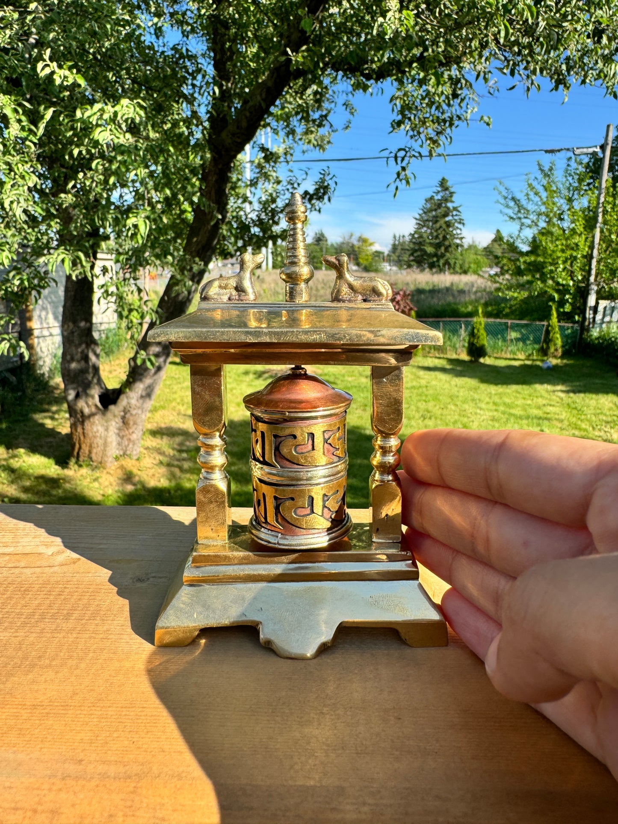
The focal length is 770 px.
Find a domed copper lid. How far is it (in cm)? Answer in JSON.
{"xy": [297, 394], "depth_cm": 22.6}
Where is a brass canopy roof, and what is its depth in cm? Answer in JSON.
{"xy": [299, 326], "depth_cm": 21.0}
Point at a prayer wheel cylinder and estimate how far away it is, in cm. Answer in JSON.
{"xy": [299, 462], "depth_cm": 22.5}
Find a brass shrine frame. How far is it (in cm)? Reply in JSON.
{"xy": [251, 553], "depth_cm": 22.9}
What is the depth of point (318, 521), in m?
0.233
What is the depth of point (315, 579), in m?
0.225
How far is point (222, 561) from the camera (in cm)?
22.8
